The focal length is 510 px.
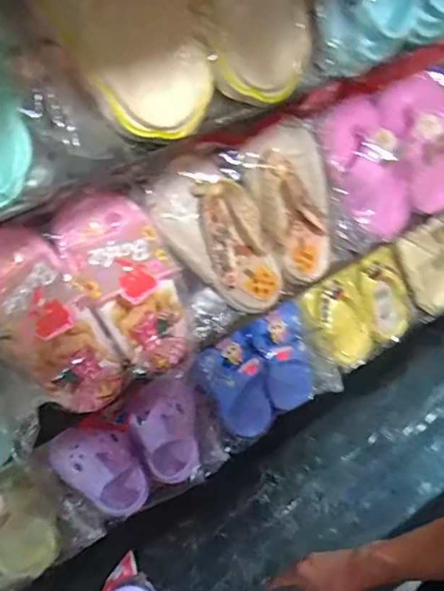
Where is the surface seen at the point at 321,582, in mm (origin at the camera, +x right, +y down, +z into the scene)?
(119, 343, 584)

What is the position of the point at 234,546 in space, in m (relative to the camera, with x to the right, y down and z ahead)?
(0.021, 0.398, 0.788)

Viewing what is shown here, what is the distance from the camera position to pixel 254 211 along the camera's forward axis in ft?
1.671

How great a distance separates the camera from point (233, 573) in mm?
771

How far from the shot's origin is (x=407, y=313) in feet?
2.617

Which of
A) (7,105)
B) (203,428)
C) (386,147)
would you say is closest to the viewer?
(7,105)

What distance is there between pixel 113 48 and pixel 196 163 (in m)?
0.175

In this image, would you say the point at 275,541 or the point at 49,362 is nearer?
the point at 49,362

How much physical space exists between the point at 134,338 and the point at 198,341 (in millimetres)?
70

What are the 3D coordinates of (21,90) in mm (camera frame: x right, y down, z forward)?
(-110, -113, 302)

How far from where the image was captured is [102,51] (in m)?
0.317

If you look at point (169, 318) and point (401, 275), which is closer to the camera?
point (169, 318)

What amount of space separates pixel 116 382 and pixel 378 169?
1.166 feet

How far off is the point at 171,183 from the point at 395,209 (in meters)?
0.302

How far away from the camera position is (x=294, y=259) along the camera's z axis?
579mm

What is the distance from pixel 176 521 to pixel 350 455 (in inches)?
12.36

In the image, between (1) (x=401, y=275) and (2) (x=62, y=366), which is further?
(1) (x=401, y=275)

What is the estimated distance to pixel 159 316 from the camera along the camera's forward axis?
1.680 ft

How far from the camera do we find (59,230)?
1.523 ft

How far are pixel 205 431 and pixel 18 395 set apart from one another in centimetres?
27.1

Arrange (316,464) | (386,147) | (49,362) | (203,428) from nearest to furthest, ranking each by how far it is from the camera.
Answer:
1. (49,362)
2. (386,147)
3. (203,428)
4. (316,464)

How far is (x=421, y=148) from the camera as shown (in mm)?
556

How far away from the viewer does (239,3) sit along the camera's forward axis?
1.110 ft
